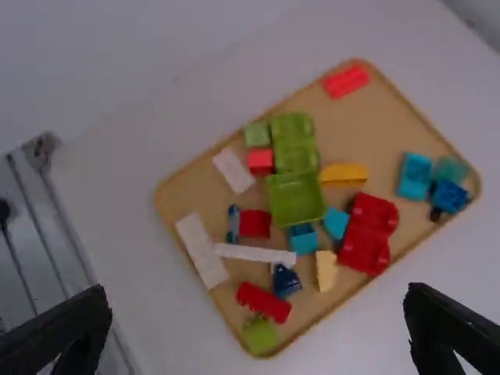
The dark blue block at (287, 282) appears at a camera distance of 0.358 m.
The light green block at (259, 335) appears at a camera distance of 0.350 m.
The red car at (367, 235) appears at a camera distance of 0.375 m.
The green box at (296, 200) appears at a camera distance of 0.383 m.
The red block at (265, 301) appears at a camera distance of 0.354 m.
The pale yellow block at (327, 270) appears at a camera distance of 0.362 m.
